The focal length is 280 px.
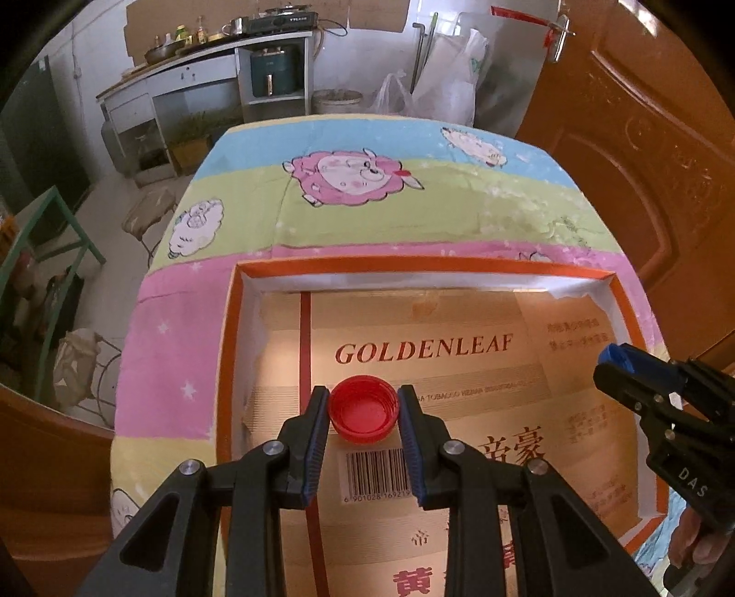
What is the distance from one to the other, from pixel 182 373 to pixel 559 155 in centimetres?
91.2

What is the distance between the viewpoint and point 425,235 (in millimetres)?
212

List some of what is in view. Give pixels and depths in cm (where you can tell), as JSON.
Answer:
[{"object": "red bottle cap", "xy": [364, 410], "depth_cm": 11.6}, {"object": "shallow orange-rimmed cardboard box", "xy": [414, 265], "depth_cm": 16.1}, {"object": "kitchen counter", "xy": [216, 60]}, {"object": "stool", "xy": [147, 216], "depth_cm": 73.2}, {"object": "brown wooden door", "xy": [643, 152]}]

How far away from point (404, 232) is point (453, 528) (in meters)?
0.200

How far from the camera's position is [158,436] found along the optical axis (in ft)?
0.401

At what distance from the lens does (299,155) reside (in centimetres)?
26.2

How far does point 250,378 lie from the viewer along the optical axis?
14.6 cm

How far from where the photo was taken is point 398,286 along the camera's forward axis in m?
0.176

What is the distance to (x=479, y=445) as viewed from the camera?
5.33 inches

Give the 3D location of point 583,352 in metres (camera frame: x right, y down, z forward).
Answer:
(0.166, 0.024, 0.167)

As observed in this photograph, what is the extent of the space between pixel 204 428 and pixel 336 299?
111mm

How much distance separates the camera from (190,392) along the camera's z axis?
139 millimetres

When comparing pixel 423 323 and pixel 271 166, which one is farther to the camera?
pixel 271 166

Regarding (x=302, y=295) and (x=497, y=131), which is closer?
(x=302, y=295)

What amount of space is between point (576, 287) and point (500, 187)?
0.146m

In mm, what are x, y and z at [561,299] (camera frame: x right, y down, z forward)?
(159, -18, 189)

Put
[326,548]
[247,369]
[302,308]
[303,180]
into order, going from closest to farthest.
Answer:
[326,548] → [247,369] → [302,308] → [303,180]

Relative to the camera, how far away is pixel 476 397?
0.149 meters
